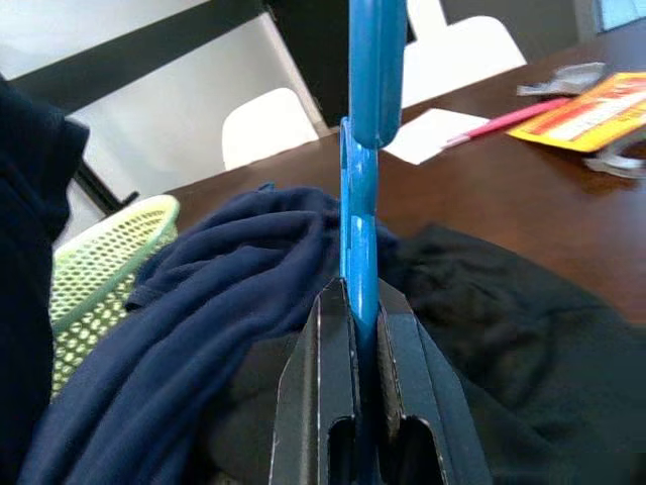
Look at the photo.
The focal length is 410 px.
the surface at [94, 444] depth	0.163 metres
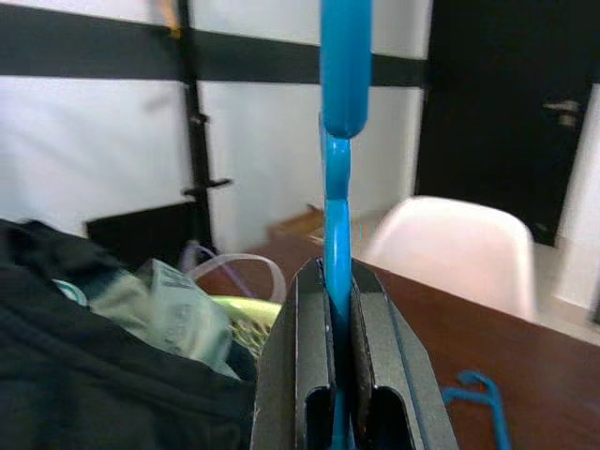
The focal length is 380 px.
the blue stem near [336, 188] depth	0.088 metres
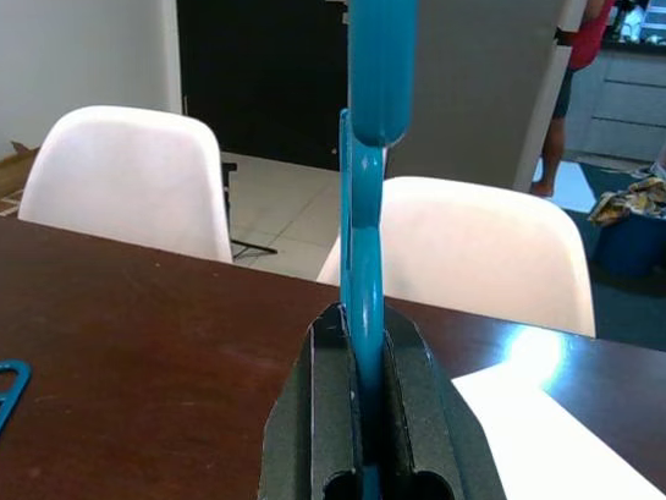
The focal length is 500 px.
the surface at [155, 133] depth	0.645 metres
